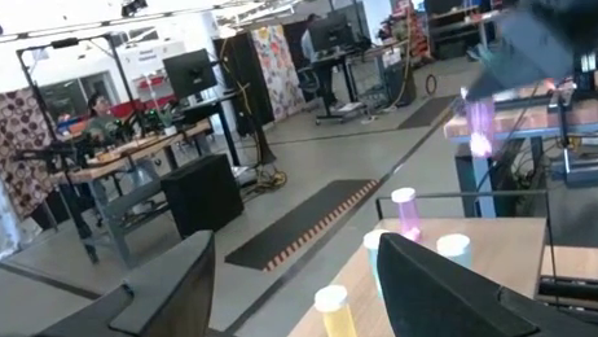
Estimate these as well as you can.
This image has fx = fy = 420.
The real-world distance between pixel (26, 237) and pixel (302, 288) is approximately 3.08 m.
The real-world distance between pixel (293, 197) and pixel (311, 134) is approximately 2.04 m.
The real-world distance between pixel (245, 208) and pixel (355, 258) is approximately 3.39 m.
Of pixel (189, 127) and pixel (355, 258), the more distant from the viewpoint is pixel (189, 127).
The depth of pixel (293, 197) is 3.78 m.
